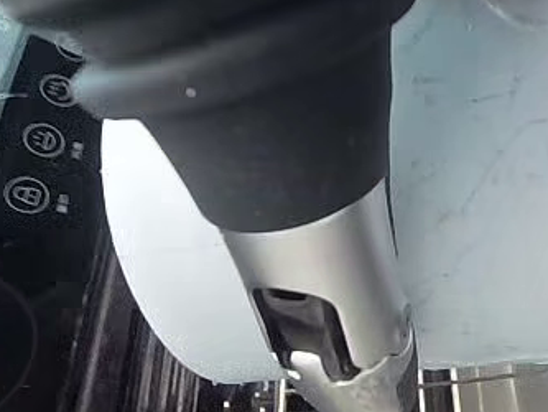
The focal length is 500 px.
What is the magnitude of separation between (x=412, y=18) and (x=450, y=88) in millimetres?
14

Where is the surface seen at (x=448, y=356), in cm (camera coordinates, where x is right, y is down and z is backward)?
(3.3, 2.9, -9.1)

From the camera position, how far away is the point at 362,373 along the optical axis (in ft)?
0.254

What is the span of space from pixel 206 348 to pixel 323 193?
0.050m

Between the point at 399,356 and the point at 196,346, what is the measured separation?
0.042 m

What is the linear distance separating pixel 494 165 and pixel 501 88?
1.3cm

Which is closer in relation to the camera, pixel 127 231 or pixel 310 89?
pixel 310 89

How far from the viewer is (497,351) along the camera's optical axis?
88 millimetres

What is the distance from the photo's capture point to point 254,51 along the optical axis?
0.055 metres

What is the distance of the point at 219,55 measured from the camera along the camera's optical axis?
0.185ft

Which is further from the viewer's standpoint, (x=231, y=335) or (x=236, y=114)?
(x=231, y=335)

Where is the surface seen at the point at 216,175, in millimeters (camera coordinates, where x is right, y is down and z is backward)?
(-7, -4, -68)

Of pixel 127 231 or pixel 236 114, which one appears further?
pixel 127 231

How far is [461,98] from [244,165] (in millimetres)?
39

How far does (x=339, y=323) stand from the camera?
0.073m

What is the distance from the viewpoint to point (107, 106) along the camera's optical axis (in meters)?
0.065

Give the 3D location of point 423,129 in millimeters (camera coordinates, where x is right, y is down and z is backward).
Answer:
(25, -13, -80)

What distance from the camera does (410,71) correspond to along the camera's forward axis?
81mm

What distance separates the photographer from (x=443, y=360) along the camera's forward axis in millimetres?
93

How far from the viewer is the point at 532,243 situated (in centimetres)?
7.7
